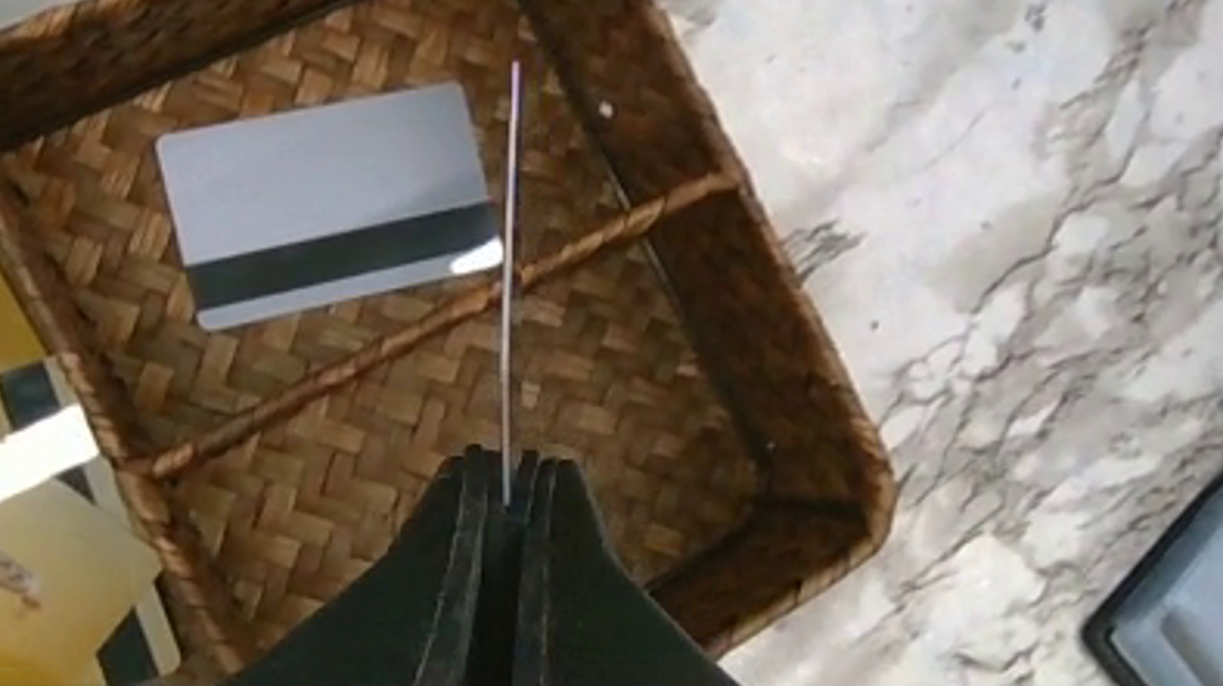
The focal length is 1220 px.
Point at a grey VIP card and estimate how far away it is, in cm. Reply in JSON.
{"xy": [352, 197], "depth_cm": 33.8}
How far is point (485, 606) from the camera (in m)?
0.097
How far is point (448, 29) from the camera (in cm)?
35.1
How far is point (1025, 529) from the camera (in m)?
0.388
